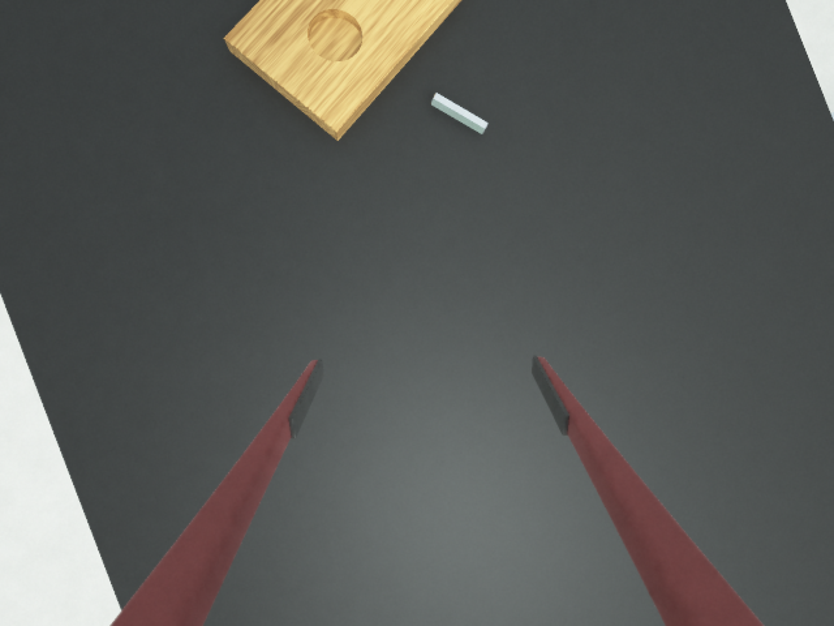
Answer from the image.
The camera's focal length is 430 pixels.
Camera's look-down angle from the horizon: 82°
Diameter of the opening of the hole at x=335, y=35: 37 millimeters
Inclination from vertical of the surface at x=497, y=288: 90°
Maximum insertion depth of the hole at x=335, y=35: 8 millimeters
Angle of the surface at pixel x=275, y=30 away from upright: 90°
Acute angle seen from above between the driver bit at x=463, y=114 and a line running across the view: 28°
